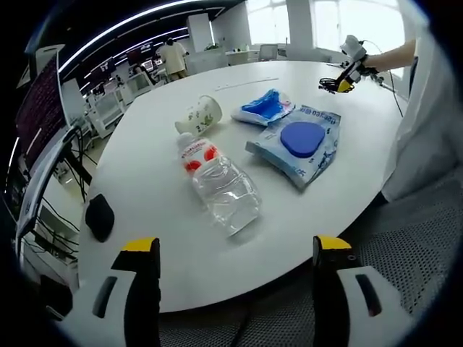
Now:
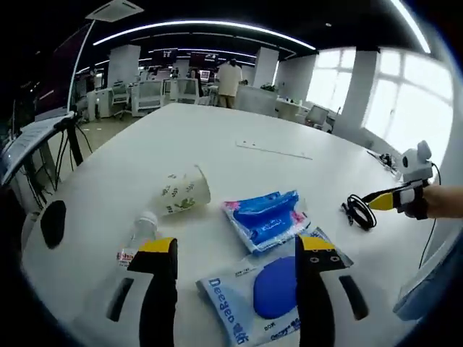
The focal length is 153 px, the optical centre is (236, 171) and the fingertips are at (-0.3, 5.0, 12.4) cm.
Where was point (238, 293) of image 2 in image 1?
[276, 148]
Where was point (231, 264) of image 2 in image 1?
[259, 137]
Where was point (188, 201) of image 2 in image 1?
[208, 117]
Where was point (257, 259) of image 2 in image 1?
[273, 129]
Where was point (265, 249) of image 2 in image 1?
[275, 120]
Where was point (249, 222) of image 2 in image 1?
[254, 111]
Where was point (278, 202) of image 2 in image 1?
[266, 97]
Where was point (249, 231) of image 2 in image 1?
[257, 114]
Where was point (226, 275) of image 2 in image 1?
[260, 140]
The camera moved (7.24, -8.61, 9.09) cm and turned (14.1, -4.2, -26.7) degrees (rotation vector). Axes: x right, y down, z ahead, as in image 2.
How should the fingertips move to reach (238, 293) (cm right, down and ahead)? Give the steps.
Same point in image 1: (276, 148)
Lens distortion: too large to triangulate
Depth ~ 13.5 cm
Right of the camera ~ 0.2 cm
Down from the camera ~ 13.9 cm
From the fingertips = (right, down, depth) - fingertips = (0.2, 13.9, 13.5) - (-0.3, 5.0, 12.4) = (0.5, 8.9, 1.1) cm
Between the fingers? no
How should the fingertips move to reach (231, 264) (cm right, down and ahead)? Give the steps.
Same point in image 1: (259, 137)
Lens distortion: too large to triangulate
Depth ~ 16.9 cm
Right of the camera ~ -0.6 cm
Down from the camera ~ 11.9 cm
From the fingertips = (right, down, depth) - fingertips = (-0.6, 11.9, 16.9) - (-0.3, 5.0, 12.4) = (-0.3, 6.9, 4.5) cm
Between the fingers? no
